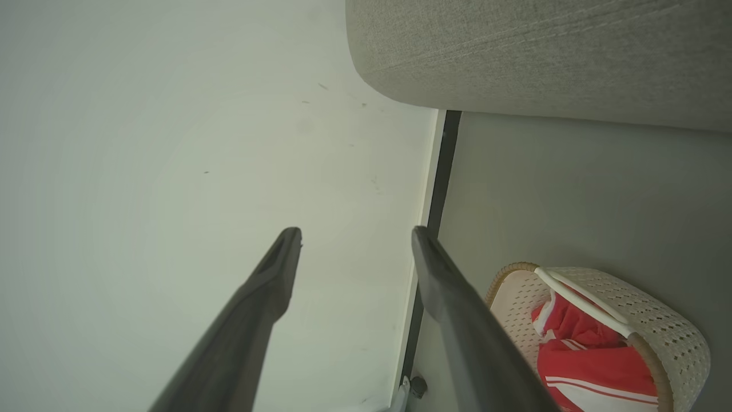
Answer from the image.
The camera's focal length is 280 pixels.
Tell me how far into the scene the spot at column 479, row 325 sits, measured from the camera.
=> Its depth is about 7.0 cm.
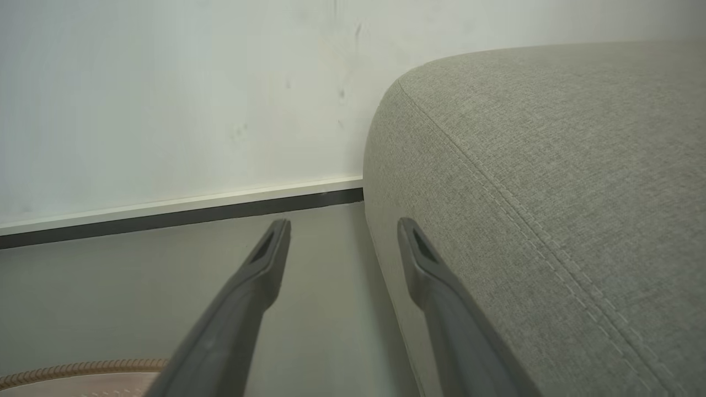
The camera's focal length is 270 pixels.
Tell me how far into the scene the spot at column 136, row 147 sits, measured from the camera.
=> Its depth is about 46.9 cm.
